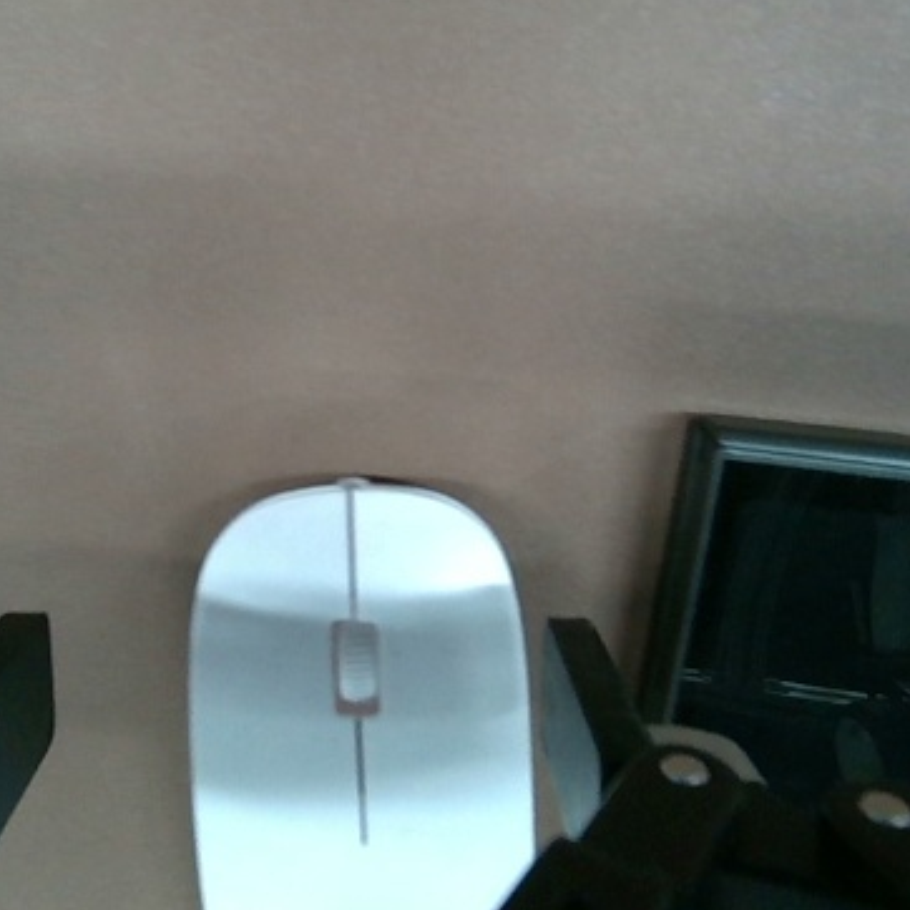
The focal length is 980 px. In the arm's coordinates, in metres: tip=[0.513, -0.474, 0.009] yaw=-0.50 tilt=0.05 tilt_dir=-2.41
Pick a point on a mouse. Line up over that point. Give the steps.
Mouse: pixel (358, 654)
Going straight down, the gripper lands at: (296, 688)
Error right in the picture ~ 0.010 m
Error up in the picture ~ 0.008 m
Picture right, in the arm's axes = (cos(yaw), sin(yaw)) = (cos(-0.50), sin(-0.50)) = (0.878, -0.479)
Picture up, in the arm's axes = (-sin(yaw), cos(yaw)) = (0.479, 0.878)
Move = error right * picture right + error up * picture up = 0.010 * (0.878, -0.479) + 0.008 * (0.479, 0.878) = (0.013, 0.002) m
Target = tip + move = (0.513, -0.474) + (0.013, 0.002) = (0.526, -0.472) m
Length of the move = sqrt(0.013**2 + 0.002**2) = 0.013 m
Already lined up (within 0.02 m)? 0.013 < 0.02, so yes
